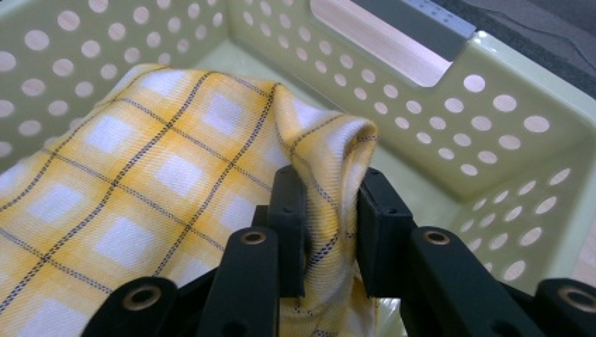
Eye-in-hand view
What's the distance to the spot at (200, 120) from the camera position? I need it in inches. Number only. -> 3.8
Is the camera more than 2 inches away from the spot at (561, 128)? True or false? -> True.
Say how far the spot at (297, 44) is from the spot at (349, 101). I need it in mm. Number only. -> 47
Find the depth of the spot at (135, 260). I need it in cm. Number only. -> 8.1
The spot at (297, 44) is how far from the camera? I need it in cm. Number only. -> 18.6
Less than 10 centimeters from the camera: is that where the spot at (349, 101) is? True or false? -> False.
